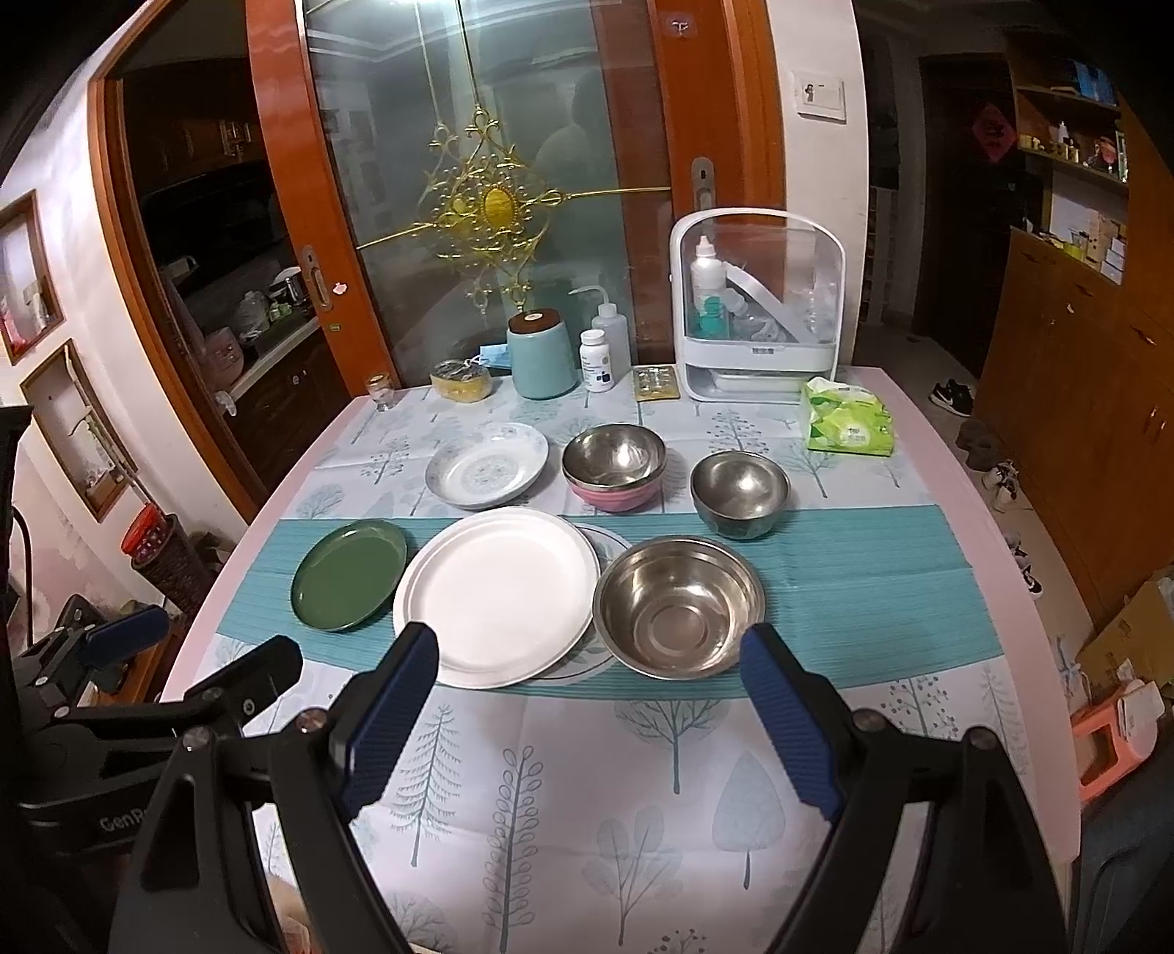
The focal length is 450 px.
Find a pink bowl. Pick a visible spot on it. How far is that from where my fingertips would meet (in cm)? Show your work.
Where the fingertips would meet: pixel (592, 629), depth ≈ 12.9 cm
Pink bowl: pixel (621, 498), depth ≈ 48.8 cm
Ahead = object depth − fingertip depth = 48.8 − 12.9 = 35.9 cm
Right of the fingertips ≈ 3.4 cm
Down from the fingertips ≈ -4.4 cm
Distance = √(ahead² + right² + down²) = √(35.9² + 3.4² + (-4.4)²) = 36.3 cm
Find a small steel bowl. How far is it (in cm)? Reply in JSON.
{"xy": [739, 492], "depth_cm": 48.7}
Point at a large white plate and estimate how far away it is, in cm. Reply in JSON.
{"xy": [503, 584], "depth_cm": 47.7}
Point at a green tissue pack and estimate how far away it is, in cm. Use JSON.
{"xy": [850, 419], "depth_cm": 53.2}
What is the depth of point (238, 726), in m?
0.08
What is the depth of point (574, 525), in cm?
53.1
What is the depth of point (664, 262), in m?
0.71
